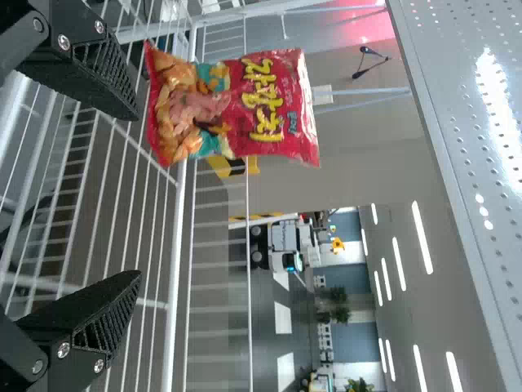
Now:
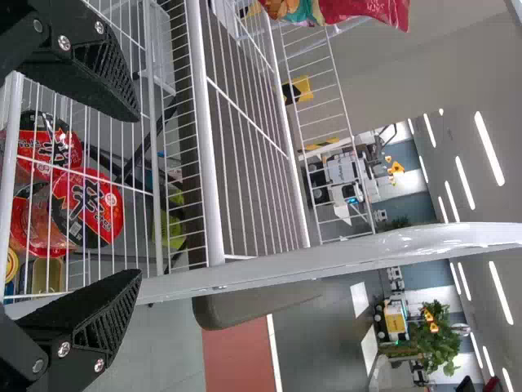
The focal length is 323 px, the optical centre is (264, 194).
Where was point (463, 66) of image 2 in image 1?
[404, 170]
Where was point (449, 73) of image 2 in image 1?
[391, 174]
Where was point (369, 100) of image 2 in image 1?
[314, 184]
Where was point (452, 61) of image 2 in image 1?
[394, 165]
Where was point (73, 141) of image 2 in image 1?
out of view
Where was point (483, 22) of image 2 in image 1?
[423, 138]
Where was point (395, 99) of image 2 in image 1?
[339, 187]
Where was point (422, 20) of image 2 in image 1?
[371, 123]
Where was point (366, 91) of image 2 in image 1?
[313, 176]
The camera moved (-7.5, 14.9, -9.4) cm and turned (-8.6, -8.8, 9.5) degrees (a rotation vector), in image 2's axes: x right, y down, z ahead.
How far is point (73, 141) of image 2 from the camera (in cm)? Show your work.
In image 1: out of view, so can't triangulate
Estimated depth: about 66.7 cm
